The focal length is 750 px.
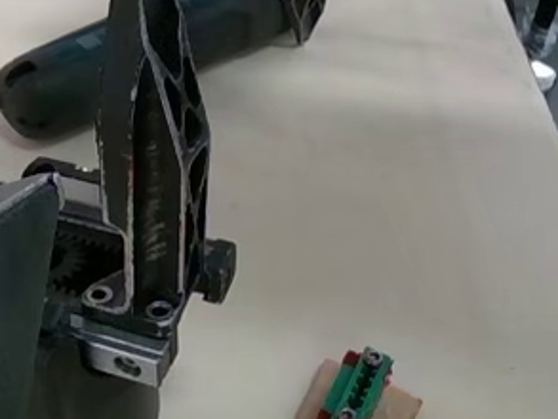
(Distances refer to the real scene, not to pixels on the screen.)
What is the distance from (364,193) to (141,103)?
0.565 ft

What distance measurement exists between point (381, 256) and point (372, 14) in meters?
0.187

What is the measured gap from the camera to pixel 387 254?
270 millimetres

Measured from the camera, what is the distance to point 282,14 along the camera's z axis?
358 mm

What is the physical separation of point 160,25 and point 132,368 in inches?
2.94

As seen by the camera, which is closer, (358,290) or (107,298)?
(107,298)

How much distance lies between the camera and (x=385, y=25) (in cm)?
39.9

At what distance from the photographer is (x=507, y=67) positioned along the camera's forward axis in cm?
37.5

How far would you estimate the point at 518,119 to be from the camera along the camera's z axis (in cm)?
34.2

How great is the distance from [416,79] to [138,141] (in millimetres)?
247

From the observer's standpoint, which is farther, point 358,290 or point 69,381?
point 358,290

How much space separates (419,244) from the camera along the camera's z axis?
274mm

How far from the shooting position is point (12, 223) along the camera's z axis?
0.083 meters

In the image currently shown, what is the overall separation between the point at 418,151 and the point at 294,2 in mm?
98

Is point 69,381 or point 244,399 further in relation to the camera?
point 244,399

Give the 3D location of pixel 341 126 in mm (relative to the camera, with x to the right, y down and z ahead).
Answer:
(27, -37, 328)

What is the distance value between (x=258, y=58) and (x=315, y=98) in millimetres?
43

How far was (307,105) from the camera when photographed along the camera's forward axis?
1.106 ft

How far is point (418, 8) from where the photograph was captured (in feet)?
1.370

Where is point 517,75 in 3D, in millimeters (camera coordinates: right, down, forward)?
(118, -67, 371)

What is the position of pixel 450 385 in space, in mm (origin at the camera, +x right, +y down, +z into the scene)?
(51, 52, 229)
